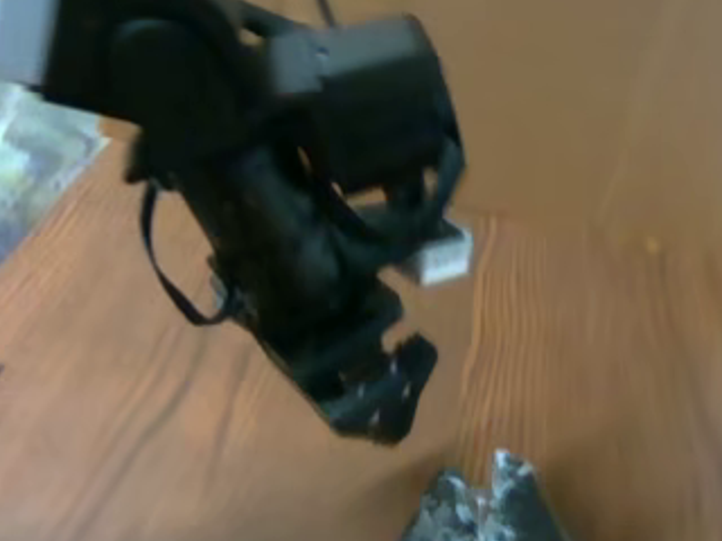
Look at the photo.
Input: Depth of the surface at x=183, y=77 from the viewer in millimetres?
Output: Approx. 267 mm.
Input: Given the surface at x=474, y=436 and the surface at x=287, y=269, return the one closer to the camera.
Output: The surface at x=287, y=269.
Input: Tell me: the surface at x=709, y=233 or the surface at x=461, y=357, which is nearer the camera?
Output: The surface at x=461, y=357.
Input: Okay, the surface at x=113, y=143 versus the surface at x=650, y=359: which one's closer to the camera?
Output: The surface at x=650, y=359.
